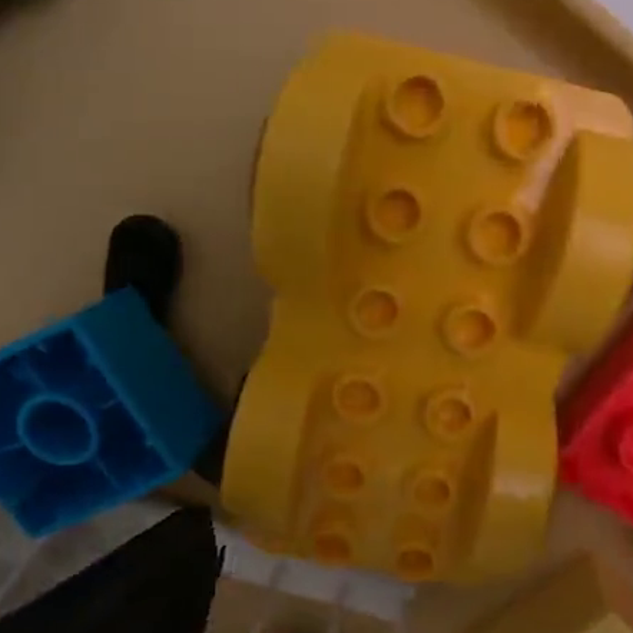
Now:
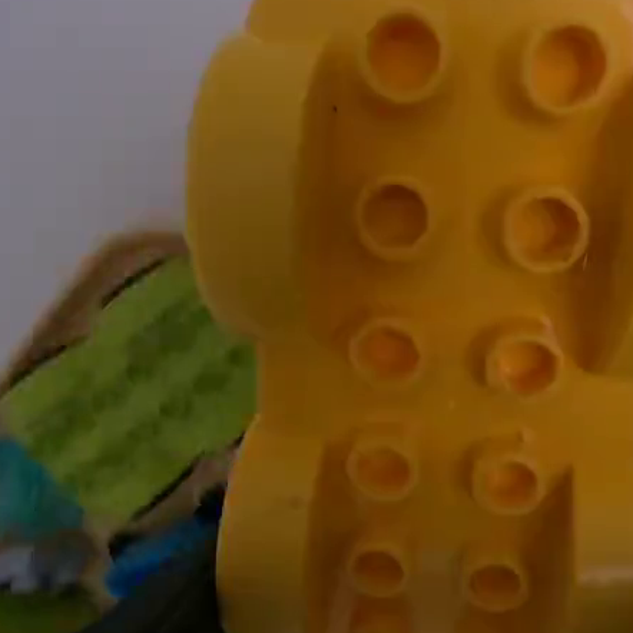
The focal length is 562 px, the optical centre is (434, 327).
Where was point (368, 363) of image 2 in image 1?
moved
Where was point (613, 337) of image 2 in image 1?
moved
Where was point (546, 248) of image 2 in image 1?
moved
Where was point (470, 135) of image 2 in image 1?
moved
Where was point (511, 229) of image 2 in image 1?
moved
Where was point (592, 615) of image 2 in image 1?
moved
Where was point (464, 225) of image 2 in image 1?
moved
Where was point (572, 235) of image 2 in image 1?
moved
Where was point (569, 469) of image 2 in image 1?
moved
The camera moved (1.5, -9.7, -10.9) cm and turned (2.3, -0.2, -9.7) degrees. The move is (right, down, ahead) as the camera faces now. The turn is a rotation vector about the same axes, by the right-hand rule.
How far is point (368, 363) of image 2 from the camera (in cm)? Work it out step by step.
In image 1: it moved, so can't triangulate
Depth ≈ 6.7 cm
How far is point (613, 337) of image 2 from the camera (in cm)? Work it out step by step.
In image 1: it moved, so can't triangulate
Depth ≈ 6.3 cm
